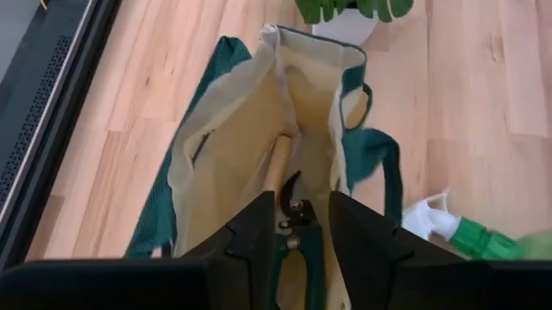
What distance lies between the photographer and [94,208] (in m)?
0.28

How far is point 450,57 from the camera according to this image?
33.2 centimetres

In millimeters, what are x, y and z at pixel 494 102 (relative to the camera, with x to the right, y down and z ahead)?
(248, -63, 316)

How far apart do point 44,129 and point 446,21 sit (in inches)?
18.77

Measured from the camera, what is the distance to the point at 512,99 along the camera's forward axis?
0.32 metres

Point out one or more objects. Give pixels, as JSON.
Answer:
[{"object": "green-handled pruning shears", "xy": [294, 207]}, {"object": "wooden-handled rake", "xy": [276, 164]}]

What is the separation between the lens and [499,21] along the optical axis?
0.35m

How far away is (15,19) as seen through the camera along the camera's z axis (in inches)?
52.85

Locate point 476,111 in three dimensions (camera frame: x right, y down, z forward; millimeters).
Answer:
(224, -52, 313)

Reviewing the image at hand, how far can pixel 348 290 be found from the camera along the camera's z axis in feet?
0.28

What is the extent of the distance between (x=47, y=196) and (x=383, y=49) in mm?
403

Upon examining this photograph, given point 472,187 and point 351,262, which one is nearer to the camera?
point 351,262

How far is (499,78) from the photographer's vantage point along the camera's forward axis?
32.4cm

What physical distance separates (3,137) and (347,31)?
0.56 m

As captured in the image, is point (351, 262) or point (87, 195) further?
point (87, 195)

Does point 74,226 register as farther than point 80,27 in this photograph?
No

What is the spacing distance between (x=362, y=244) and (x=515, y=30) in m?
0.42

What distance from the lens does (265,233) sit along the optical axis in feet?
0.26
